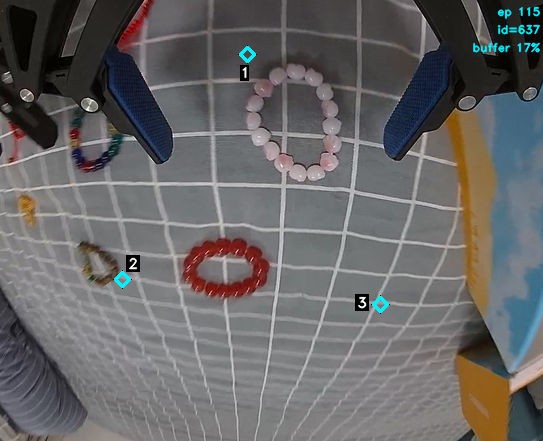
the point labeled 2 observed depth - 25.1 centimetres.
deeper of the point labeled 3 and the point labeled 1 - The point labeled 3.
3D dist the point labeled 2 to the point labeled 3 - 27.4 centimetres.
